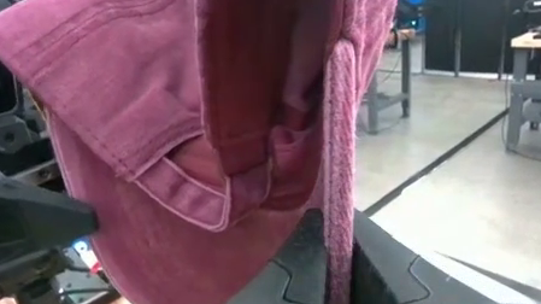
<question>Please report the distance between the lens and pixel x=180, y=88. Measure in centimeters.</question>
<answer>17.3 cm</answer>
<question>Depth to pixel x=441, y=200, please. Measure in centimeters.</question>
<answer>247.4 cm</answer>
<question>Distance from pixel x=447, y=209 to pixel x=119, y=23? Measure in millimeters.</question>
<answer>2531 mm</answer>
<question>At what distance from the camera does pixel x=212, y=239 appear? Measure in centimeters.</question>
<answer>16.8 cm</answer>
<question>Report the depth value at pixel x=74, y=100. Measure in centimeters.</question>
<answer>16.8 cm</answer>
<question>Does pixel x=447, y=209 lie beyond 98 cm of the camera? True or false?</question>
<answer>True</answer>
